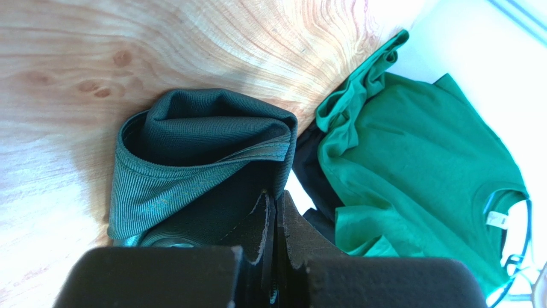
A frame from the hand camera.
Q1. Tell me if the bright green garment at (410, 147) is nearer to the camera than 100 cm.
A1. Yes.

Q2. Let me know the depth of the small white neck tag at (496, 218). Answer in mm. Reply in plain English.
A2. The small white neck tag at (496, 218) appears at a camera distance of 496 mm.

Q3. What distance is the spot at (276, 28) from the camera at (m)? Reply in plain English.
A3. From where the picture was taken, the spot at (276, 28) is about 0.122 m away.

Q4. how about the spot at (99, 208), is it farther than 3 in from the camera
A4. Yes.

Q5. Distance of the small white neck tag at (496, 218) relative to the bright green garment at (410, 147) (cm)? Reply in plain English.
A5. A string stretched from the bright green garment at (410, 147) to the small white neck tag at (496, 218) would measure 19.2 cm.

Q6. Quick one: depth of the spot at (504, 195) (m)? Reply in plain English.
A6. The spot at (504, 195) is at a depth of 0.527 m.

